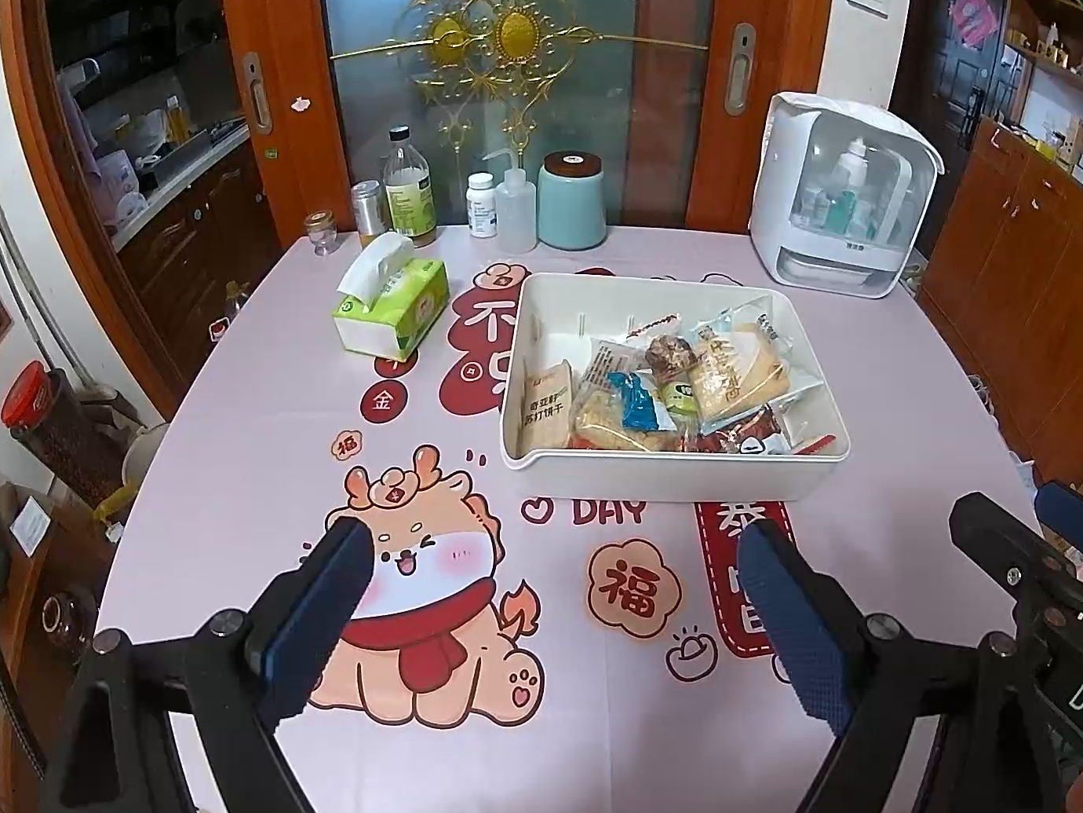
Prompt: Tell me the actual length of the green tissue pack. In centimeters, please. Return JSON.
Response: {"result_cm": 15.4}

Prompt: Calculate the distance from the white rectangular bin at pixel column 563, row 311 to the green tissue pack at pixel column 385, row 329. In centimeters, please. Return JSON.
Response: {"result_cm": 20.9}

